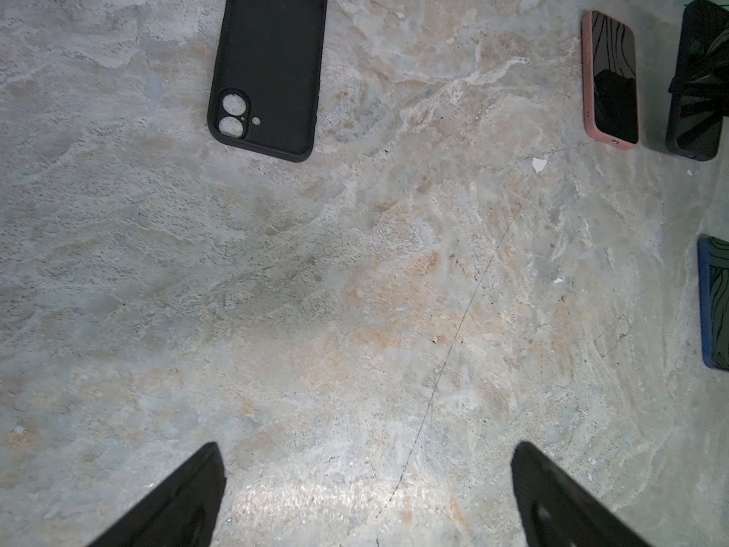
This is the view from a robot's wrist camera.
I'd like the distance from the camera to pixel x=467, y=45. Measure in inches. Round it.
12 in
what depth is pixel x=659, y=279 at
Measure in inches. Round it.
14 in
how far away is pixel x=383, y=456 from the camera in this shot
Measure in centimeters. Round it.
22 cm
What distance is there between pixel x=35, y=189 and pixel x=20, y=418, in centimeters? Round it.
12 cm
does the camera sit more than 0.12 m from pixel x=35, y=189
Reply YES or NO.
YES
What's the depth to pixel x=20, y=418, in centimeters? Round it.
17 cm
